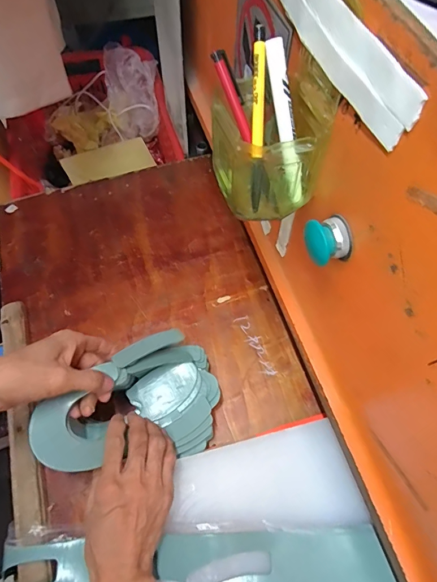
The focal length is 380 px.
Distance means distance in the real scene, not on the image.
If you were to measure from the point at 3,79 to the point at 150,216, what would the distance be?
28.3 cm

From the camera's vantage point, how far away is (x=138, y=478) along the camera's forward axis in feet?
1.22

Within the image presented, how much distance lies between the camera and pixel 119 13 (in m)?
1.07

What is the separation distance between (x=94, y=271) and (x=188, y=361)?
22.7 cm

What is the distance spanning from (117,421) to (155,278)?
9.66 inches

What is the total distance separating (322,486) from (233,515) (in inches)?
4.08

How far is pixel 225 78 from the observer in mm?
298

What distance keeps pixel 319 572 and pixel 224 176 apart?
0.41 m

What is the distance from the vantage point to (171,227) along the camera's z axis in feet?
2.11

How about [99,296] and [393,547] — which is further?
[99,296]

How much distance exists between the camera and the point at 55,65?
45.4 centimetres

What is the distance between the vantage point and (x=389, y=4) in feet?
0.67

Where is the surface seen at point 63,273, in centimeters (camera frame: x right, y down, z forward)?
(-24.2, -2.8, 59.5)

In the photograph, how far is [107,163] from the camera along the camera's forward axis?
919 millimetres

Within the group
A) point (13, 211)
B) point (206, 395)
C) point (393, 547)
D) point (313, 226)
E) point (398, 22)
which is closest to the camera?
point (398, 22)

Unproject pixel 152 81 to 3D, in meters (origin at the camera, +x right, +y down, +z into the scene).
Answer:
(-0.146, -0.461, 0.838)

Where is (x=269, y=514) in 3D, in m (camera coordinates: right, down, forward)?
(0.055, 0.242, 0.415)

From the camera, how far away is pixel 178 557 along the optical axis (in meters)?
0.39

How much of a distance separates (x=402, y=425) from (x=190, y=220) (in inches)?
17.84

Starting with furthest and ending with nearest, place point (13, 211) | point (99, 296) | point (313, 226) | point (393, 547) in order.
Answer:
point (13, 211) → point (99, 296) → point (393, 547) → point (313, 226)

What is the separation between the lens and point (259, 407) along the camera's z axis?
0.52 metres

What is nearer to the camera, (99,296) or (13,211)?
(99,296)

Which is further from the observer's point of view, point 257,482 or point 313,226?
point 257,482
